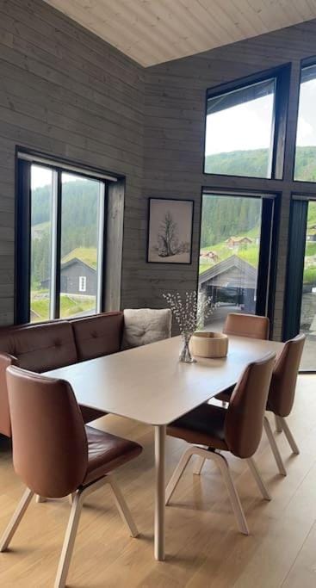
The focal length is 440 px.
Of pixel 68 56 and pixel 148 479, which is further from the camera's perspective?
pixel 68 56

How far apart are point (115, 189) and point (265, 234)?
1.84 metres

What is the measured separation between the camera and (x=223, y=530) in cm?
223

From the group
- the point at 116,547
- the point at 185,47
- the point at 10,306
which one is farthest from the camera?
the point at 185,47

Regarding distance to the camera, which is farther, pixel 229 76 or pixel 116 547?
pixel 229 76

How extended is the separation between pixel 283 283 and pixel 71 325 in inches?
105

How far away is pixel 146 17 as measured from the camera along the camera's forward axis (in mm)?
3561

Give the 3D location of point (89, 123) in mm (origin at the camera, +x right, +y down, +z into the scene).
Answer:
(-626, -1549, 3975)

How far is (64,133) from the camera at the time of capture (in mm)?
3709

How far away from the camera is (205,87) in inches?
185

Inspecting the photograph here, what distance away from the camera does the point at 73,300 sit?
14.0ft

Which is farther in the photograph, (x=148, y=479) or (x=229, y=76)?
(x=229, y=76)

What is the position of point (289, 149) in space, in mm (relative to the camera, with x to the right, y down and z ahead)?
(1488, -1634, 4941)

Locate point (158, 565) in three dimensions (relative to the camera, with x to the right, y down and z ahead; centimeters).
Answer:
(0, 122, 197)

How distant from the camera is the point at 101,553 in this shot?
2031mm

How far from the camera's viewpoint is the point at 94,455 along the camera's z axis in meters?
1.96

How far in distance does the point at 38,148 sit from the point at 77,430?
2531mm

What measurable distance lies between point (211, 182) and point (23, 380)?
3.68 m

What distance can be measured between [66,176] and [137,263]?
121 cm

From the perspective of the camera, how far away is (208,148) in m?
4.89

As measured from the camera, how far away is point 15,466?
6.04ft

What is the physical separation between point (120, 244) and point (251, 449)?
2.82 metres

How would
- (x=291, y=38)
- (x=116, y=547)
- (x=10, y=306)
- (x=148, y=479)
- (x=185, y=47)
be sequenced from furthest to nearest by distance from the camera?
1. (x=291, y=38)
2. (x=185, y=47)
3. (x=10, y=306)
4. (x=148, y=479)
5. (x=116, y=547)
